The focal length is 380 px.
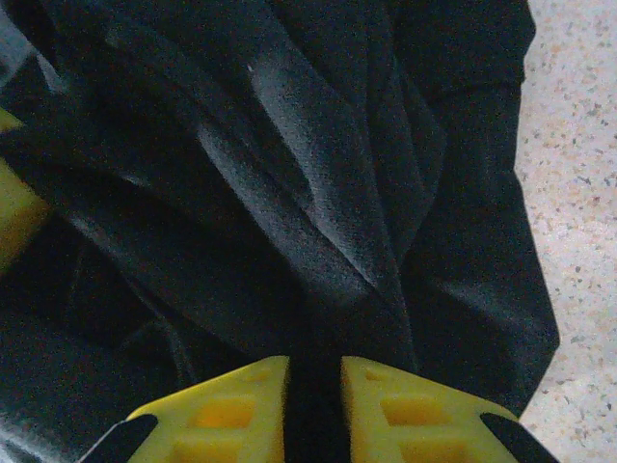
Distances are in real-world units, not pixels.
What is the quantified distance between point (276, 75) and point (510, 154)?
10.4 cm

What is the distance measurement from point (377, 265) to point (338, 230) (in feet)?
0.037

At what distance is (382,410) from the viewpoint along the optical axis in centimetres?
6.6

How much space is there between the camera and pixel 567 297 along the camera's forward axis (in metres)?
0.150

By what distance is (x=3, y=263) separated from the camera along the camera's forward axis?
0.310 ft

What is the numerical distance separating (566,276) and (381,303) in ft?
0.369

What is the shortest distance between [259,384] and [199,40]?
7.7cm

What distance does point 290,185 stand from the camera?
0.271ft

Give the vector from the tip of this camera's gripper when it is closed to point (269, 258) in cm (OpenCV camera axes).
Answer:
(-1.1, -2.9, 0.1)

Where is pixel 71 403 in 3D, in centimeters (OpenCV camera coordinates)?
(-5.8, 4.1, 9.1)

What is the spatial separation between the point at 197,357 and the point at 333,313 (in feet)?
0.114

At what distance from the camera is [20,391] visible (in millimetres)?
89

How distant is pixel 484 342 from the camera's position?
5.35 inches

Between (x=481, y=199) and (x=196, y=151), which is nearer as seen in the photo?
(x=196, y=151)

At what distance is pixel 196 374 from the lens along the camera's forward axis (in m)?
0.089

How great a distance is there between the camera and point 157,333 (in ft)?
0.320

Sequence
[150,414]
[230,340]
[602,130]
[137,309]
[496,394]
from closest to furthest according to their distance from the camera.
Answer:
[150,414], [230,340], [137,309], [496,394], [602,130]

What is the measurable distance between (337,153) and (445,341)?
0.305 ft

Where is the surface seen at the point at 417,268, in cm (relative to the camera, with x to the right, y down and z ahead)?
(4.1, 1.3, 14.3)

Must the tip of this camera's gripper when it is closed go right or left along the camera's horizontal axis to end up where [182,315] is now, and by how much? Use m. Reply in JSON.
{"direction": "left", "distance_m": 0.032}

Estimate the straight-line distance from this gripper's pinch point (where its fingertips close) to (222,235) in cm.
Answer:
4.2

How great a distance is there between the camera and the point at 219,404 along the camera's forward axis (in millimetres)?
71

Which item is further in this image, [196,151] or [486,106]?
[486,106]

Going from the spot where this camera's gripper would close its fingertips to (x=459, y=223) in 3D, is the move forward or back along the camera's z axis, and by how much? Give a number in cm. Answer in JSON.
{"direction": "forward", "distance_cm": 4.8}

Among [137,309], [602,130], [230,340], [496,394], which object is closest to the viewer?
[230,340]

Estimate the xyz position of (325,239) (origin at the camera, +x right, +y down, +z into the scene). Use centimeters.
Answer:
(0.3, 0.1, 8.2)

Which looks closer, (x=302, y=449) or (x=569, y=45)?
(x=302, y=449)
